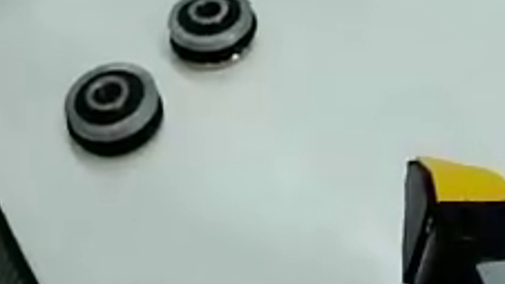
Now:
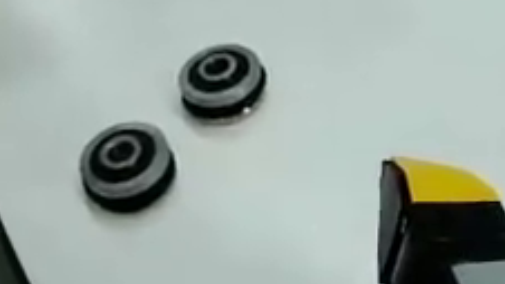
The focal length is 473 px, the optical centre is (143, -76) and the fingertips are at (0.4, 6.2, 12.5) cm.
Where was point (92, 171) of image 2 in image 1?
[77, 111]
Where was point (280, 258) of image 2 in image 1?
[272, 213]
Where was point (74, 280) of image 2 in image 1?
[58, 230]
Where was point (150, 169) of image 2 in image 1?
[138, 113]
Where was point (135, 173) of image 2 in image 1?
[121, 116]
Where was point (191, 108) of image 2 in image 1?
[179, 51]
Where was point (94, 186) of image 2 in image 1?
[79, 128]
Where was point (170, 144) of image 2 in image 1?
[159, 87]
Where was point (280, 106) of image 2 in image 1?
[270, 55]
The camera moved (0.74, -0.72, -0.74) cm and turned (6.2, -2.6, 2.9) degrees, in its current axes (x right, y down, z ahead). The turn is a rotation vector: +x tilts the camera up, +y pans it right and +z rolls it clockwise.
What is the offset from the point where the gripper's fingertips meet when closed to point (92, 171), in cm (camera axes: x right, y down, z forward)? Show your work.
Same point in image 1: (77, 111)
Lens distortion: too large to triangulate
Depth ≈ 19.2 cm
Right of the camera ≈ -2.3 cm
Down from the camera ≈ 11.1 cm
From the fingertips = (right, down, depth) - fingertips = (-2.3, 11.1, 19.2) - (0.4, 6.2, 12.5) = (-2.7, 4.9, 6.7) cm
If I closed now, would that point be between the fingertips? no
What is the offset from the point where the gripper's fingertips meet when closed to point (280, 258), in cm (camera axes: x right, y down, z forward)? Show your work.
Same point in image 1: (272, 213)
Lens distortion: too large to triangulate
Depth ≈ 14.0 cm
Right of the camera ≈ 5.2 cm
Down from the camera ≈ 12.6 cm
From the fingertips = (right, down, depth) - fingertips = (5.2, 12.6, 14.0) - (0.4, 6.2, 12.5) = (4.8, 6.4, 1.5) cm
If I closed now, would that point be between the fingertips? no
